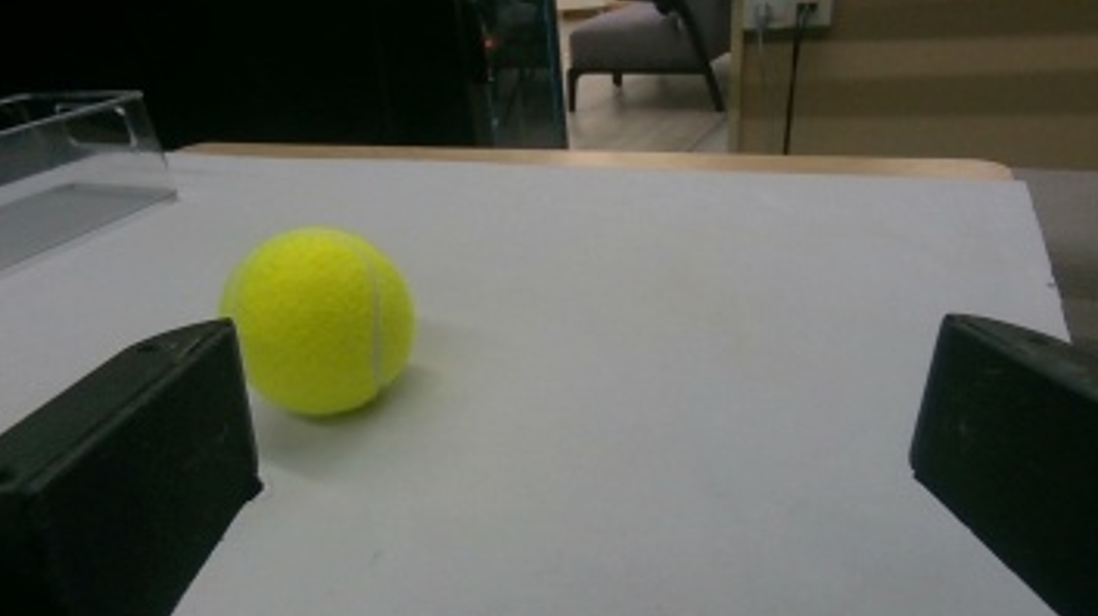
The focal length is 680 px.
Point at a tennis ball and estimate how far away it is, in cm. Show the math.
Location: (318, 297)
Endpoints: (288, 230), (354, 404)
Apparent size = √((354 - 288)² + (404 - 230)²) = 186 px
Actual size ≈ 6.3 cm
Distance = focal length × actual size / apparent size = 680 × 6.3 / 186 = 23.0 cm
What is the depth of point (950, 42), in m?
1.267
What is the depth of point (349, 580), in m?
0.184
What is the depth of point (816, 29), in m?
1.379
